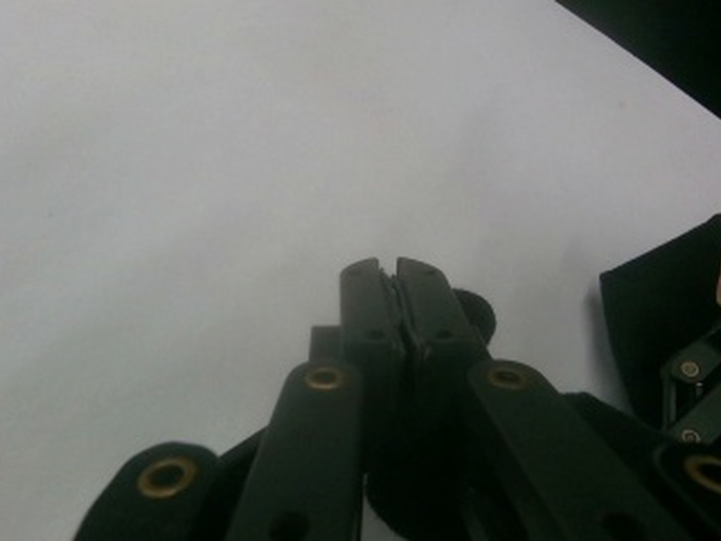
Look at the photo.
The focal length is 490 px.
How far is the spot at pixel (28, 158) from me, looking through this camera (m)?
About 0.19 meters
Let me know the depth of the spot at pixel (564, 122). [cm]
About 34 centimeters
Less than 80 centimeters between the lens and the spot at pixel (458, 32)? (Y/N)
Y
